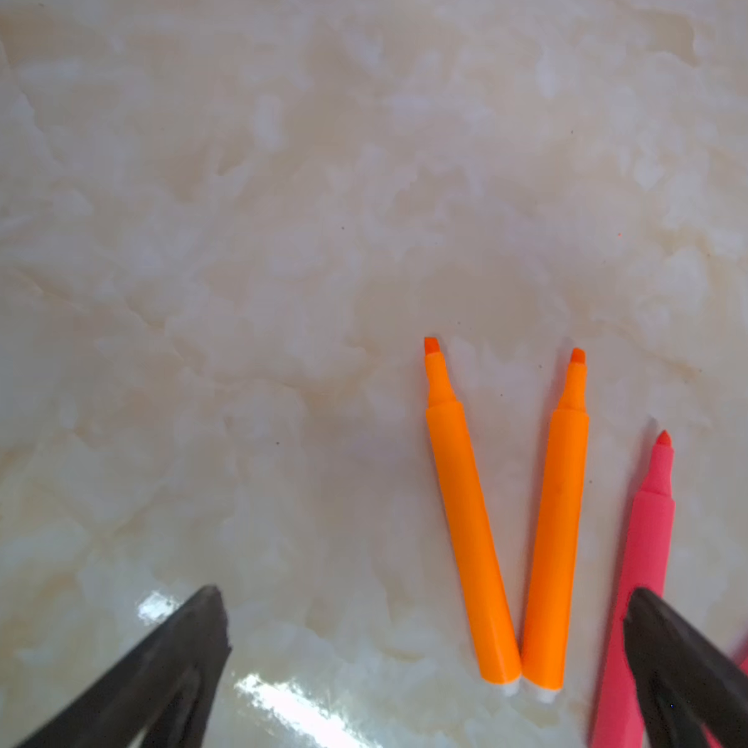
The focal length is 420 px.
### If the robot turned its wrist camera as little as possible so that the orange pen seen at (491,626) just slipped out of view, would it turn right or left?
Left

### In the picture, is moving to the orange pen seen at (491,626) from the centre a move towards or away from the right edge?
Towards

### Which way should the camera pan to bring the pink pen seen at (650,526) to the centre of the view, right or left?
Right

